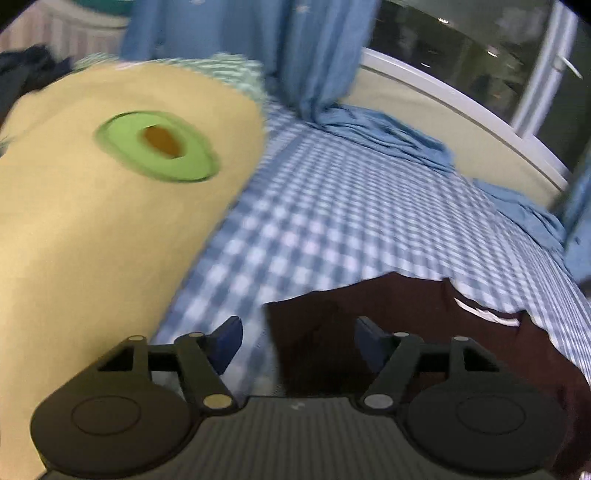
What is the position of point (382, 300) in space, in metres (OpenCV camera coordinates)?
(0.100, 0.052, 0.316)

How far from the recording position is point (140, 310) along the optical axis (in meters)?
0.19

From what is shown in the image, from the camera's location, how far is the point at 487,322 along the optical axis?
0.35 meters

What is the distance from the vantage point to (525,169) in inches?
33.49

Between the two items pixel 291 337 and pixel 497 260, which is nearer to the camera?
pixel 291 337

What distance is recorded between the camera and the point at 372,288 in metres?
0.33

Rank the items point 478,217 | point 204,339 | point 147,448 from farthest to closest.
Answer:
point 478,217
point 204,339
point 147,448

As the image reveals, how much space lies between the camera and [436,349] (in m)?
0.09

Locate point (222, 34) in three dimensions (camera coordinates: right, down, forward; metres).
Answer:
(-0.282, -0.816, 0.738)

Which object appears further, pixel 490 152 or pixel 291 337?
pixel 490 152

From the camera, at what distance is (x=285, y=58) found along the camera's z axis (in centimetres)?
71.1

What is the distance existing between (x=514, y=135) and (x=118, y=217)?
1.28m

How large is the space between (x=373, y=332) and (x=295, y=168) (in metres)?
0.46

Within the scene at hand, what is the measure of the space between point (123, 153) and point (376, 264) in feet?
1.12

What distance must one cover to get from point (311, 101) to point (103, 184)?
72.9 cm

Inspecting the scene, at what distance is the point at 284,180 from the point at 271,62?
1.926ft

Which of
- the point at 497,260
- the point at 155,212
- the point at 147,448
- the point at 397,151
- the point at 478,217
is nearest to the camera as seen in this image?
the point at 147,448

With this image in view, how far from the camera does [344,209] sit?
463 mm

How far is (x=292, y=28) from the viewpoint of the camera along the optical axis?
2.052 ft

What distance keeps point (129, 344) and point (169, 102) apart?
0.28m

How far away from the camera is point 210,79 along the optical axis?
33.4 centimetres

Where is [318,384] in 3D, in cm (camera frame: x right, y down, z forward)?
(1.7, 11.5, 22.8)

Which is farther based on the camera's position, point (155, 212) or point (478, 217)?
point (478, 217)
